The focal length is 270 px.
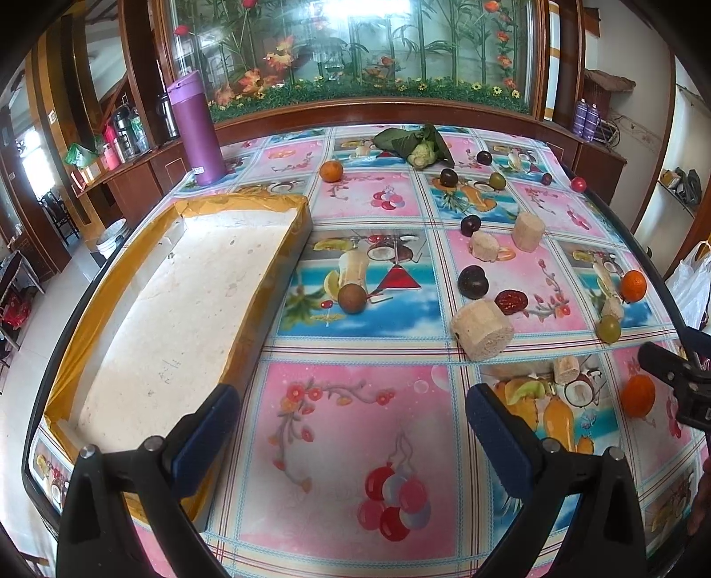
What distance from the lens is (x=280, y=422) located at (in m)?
0.156

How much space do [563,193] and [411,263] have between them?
358 millimetres

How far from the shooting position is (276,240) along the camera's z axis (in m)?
0.266

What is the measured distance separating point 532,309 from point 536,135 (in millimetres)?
1353

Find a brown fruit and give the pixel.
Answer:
(352,298)

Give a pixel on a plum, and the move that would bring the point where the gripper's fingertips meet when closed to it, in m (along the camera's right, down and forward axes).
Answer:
(472, 282), offset (0.093, -0.053, 0.064)

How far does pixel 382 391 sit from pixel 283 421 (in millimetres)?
65

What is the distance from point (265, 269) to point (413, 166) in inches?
10.88

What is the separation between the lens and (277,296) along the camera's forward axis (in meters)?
0.203

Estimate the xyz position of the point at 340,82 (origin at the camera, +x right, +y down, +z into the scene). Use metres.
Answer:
(-0.051, -1.022, 0.937)

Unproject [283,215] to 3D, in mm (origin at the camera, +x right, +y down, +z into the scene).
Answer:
(-71, -95, 269)

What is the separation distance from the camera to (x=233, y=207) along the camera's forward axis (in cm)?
27.2

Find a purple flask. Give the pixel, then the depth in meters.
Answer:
(198,128), 0.339 meters

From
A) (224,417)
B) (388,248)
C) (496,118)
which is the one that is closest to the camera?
(224,417)

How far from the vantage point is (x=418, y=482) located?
12.6cm

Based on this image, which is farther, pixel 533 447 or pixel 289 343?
pixel 289 343

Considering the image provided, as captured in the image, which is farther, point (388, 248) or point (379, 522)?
point (388, 248)

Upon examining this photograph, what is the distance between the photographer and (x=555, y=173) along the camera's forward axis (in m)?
0.372

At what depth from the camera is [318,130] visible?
0.477m

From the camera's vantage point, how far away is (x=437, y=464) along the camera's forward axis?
13.2 centimetres
